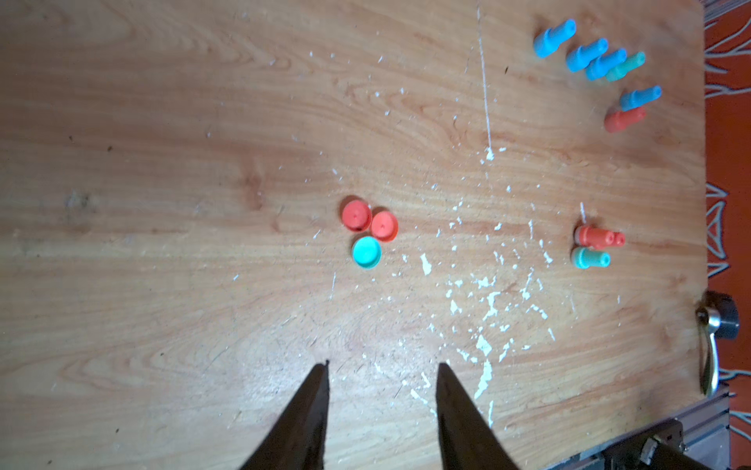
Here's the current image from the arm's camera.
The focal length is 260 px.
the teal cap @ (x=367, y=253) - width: 2.6cm.
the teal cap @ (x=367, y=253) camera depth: 23.4cm.
